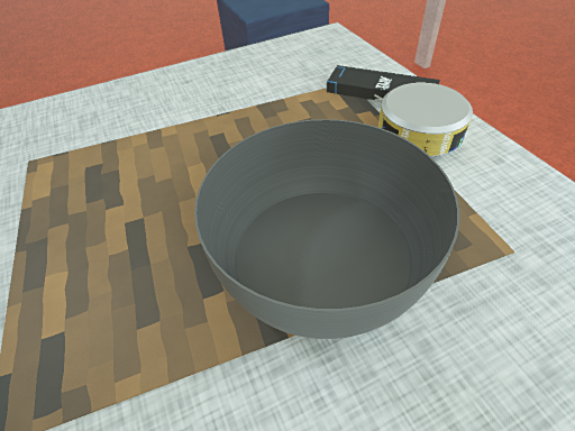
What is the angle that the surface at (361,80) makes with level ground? 1°
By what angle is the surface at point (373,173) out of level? 74°
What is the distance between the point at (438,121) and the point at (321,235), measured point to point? 0.156 m
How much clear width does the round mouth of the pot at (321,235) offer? 0.161 m
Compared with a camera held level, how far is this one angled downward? 48°
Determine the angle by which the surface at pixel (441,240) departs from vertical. 8°
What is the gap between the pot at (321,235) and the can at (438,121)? 0.067 m
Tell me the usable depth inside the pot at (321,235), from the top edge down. 0.064 m
